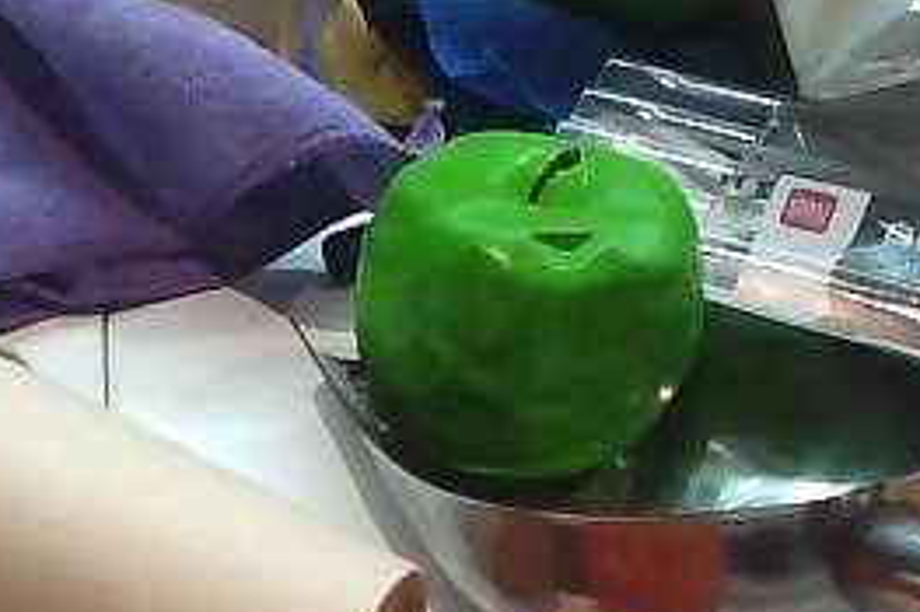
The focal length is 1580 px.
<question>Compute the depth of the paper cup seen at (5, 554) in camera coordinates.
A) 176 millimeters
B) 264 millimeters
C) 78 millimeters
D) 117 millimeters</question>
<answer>B) 264 millimeters</answer>
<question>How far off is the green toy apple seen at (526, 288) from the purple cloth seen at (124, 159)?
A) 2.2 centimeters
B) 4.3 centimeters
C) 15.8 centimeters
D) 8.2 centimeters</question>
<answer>C) 15.8 centimeters</answer>
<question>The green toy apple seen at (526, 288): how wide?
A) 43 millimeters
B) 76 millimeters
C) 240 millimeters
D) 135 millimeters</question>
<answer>B) 76 millimeters</answer>
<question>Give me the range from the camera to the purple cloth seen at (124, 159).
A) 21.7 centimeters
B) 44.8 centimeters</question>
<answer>B) 44.8 centimeters</answer>
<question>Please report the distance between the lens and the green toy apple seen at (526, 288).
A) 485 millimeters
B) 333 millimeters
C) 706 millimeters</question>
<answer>B) 333 millimeters</answer>
